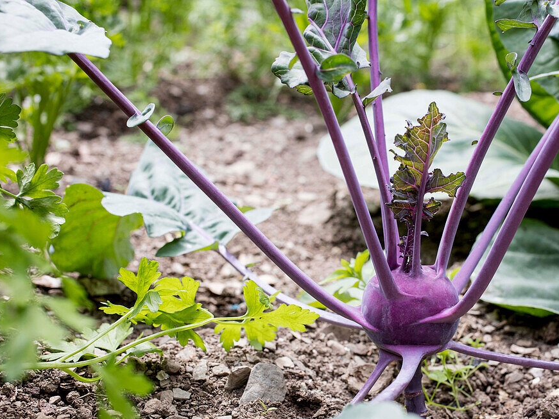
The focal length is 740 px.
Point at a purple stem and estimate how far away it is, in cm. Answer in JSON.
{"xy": [219, 195], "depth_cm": 42.4}
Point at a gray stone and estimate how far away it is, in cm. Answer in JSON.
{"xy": [264, 385], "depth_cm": 48.1}
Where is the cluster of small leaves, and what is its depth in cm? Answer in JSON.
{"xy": [420, 175], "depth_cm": 42.9}
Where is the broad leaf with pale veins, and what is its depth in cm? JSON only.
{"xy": [175, 207], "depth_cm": 56.7}
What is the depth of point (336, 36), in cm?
43.4
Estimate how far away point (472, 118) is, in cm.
74.4
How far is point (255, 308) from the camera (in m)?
0.438
